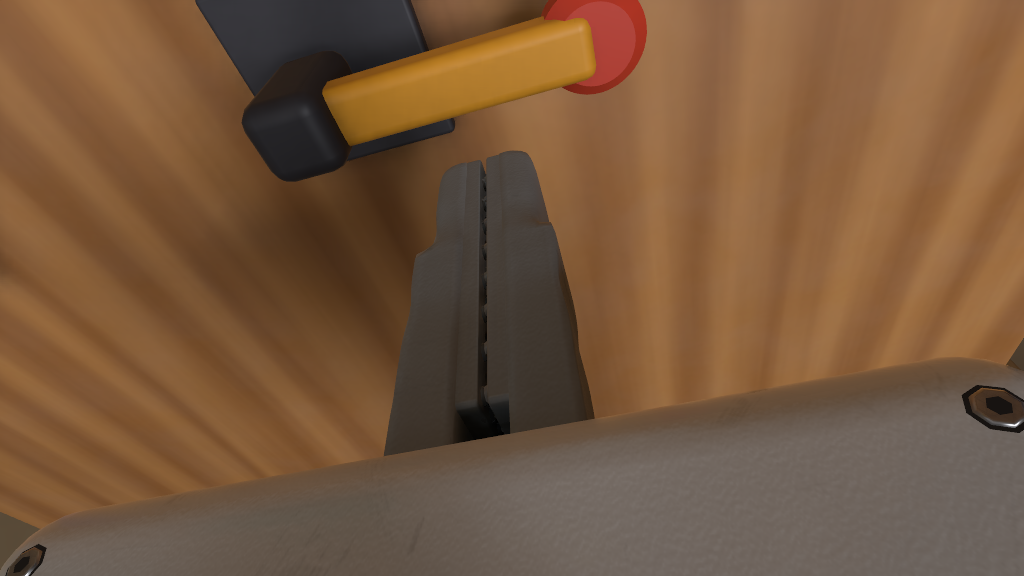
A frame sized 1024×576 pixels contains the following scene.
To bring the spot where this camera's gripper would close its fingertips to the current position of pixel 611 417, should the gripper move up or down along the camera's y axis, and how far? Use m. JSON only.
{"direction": "down", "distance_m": 0.050}

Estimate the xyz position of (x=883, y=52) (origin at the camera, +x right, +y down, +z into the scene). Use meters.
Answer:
(0.147, -0.093, 0.198)

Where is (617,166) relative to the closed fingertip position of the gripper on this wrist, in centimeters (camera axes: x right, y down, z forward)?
(5.3, -1.9, 8.6)

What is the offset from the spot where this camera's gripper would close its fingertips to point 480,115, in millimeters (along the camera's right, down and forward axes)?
(-8, -36, 67)

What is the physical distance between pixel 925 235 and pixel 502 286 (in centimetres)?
28.3

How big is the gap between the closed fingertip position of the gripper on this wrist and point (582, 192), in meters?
0.103

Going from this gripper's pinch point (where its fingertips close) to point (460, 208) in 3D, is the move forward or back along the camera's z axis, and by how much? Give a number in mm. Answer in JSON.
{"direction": "back", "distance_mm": 36}

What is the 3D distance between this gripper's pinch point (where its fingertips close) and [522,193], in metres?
0.041

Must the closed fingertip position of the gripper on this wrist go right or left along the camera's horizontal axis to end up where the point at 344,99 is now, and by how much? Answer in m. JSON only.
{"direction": "left", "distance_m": 0.043}

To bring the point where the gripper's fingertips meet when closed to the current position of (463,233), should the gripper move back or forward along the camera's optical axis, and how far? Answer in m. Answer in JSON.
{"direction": "back", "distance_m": 0.042}

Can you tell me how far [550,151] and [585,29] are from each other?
8.8 cm

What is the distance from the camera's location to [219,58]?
0.190 metres

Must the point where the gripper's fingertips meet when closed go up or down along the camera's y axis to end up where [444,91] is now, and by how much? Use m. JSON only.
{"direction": "up", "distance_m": 0.020}

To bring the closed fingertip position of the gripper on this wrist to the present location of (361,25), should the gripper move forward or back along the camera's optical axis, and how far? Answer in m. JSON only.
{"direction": "forward", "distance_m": 0.035}

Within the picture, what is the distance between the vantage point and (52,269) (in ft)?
0.838

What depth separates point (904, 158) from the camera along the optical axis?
0.231 m

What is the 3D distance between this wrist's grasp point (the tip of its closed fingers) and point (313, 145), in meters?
0.052

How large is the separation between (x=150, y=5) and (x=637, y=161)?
0.642 ft

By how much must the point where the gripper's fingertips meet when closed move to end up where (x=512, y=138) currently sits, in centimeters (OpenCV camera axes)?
(0.5, -2.8, 7.5)

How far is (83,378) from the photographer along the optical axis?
1.034 ft
